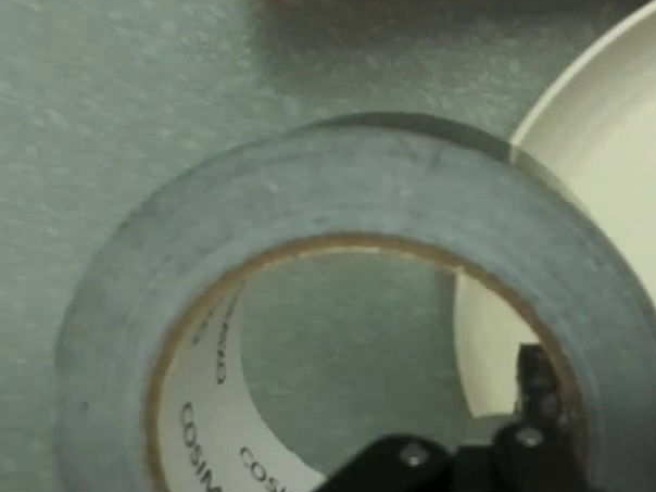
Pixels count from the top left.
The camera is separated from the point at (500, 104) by 29.5 cm.
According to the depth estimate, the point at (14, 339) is 33.3 cm from the camera.
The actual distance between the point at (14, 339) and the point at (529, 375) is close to 24.5 cm.
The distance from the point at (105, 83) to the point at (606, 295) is 21.3 cm.
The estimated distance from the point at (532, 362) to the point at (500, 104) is 16.5 cm.
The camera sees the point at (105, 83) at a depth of 29.7 cm.
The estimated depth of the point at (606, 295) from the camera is 13.8 cm.
